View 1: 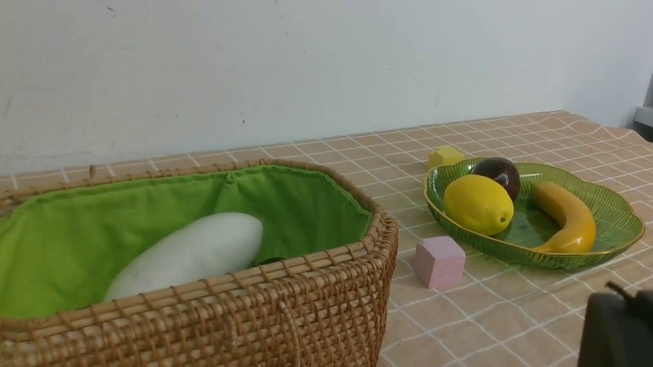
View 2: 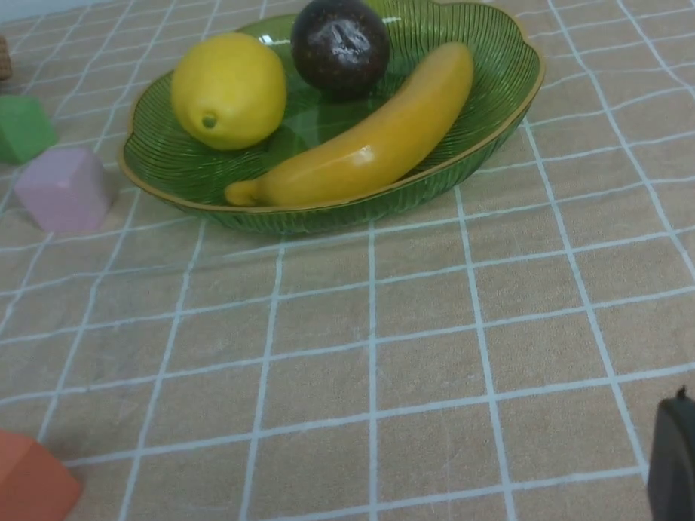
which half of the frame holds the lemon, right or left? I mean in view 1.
right
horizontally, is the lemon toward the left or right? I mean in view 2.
left
